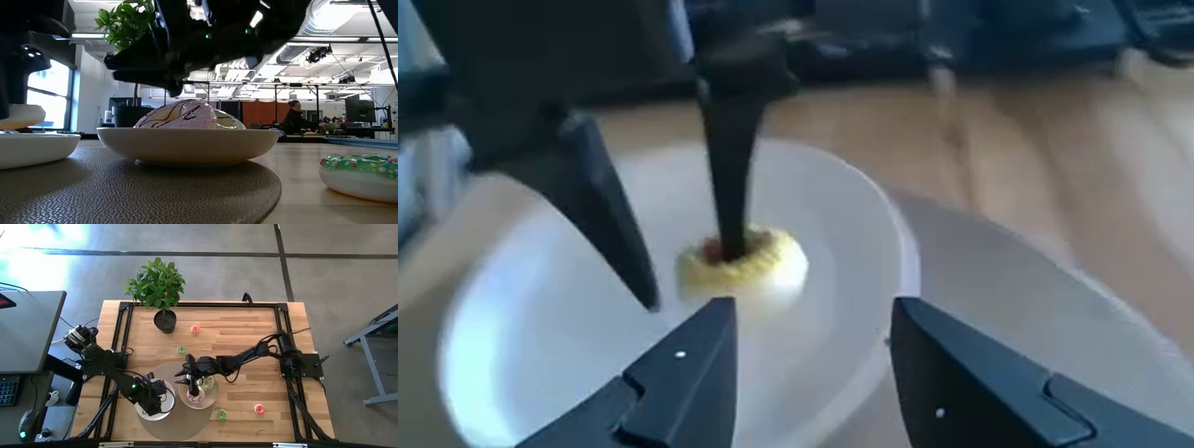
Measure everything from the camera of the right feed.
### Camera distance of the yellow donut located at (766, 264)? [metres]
0.214 m

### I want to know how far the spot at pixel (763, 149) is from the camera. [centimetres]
31.8 cm

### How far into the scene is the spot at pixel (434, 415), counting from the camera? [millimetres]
244 mm

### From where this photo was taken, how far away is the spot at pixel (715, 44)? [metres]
0.184 m

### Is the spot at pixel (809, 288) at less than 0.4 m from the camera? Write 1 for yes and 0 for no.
1

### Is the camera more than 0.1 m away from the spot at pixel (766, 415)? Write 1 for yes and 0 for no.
1

